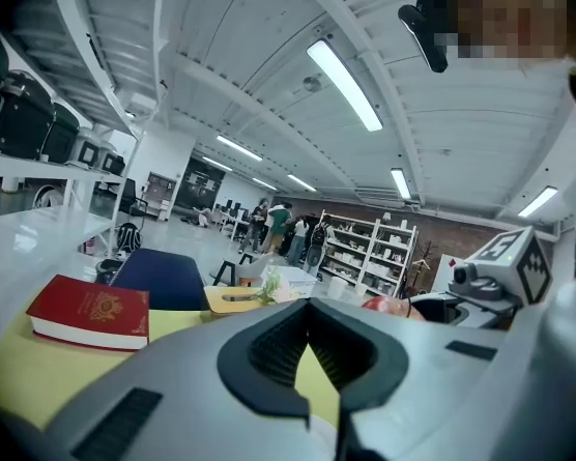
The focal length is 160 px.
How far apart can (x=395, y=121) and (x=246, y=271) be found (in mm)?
2388

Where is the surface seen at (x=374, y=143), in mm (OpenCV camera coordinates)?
(1490, -1520, 2251)

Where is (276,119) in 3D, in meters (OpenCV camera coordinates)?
(-0.246, -1.984, 2.439)

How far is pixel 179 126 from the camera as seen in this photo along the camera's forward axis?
3.734m

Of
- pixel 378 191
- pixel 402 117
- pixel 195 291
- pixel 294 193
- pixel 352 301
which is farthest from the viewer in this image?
pixel 294 193

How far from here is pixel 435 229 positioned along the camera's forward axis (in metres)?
3.062

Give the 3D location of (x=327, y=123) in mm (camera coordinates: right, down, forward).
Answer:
(646, -1799, 2246)

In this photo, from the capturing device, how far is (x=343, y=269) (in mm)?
4440

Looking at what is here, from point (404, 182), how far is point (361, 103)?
1.887m

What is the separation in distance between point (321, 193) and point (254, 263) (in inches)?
171.80

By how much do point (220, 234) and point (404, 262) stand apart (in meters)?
5.476

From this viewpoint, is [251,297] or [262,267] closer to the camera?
[251,297]

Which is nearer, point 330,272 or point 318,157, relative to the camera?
point 318,157

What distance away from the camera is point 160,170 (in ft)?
12.629

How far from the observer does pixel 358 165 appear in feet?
10.503

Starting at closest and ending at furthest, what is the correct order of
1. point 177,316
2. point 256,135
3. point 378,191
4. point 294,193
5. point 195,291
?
point 177,316 < point 195,291 < point 256,135 < point 378,191 < point 294,193

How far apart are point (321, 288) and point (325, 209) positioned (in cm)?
291.1

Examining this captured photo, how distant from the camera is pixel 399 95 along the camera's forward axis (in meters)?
1.172

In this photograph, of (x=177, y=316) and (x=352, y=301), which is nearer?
(x=177, y=316)

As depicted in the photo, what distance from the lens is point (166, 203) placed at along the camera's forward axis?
4.029 m

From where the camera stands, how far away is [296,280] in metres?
2.144

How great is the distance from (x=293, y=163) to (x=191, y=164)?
3.661m

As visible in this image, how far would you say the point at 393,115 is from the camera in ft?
4.356
